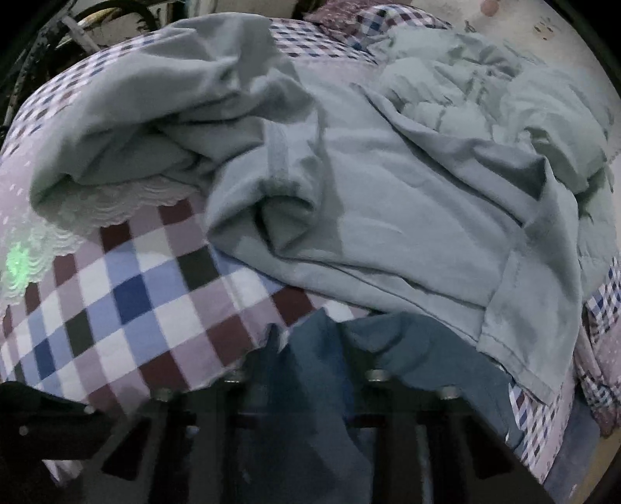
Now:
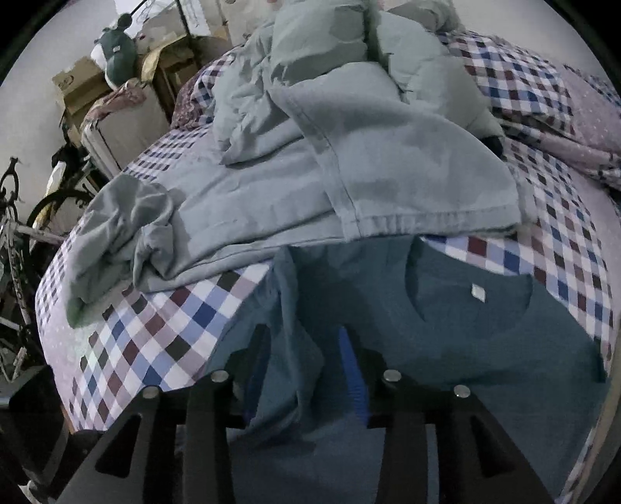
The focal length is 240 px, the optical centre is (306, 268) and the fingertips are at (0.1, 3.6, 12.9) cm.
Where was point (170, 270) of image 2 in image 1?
[293, 245]
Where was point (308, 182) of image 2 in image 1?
[488, 268]
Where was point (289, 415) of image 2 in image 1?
out of view
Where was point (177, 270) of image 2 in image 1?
[306, 255]
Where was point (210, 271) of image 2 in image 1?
[362, 298]
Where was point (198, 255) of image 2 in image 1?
[356, 259]
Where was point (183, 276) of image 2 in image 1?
[313, 273]
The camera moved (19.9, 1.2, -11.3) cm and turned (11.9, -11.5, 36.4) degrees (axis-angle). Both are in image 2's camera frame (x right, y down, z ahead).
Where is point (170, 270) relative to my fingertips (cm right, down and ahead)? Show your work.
In image 1: (293, 245)
Lens distortion: too large to triangulate
Estimated depth ≈ 27.2 cm
Right of the camera ≈ -17.3 cm
Down from the camera ≈ 0.2 cm
Offset = (right, down, depth) - fingertips = (-17.3, 0.2, 27.2) - (0.1, 3.6, 12.9) = (-17.4, -3.4, 14.3) cm
Between the fingers? no
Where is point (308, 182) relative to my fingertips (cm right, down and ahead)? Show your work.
In image 1: (488, 268)
Lens distortion: too large to triangulate
Estimated depth ≈ 28.3 cm
Right of the camera ≈ 0.3 cm
Down from the camera ≈ -10.6 cm
Offset = (right, down, depth) - fingertips = (0.3, -10.6, 28.3) - (0.1, 3.6, 12.9) = (0.2, -14.2, 15.4) cm
Between the fingers? no
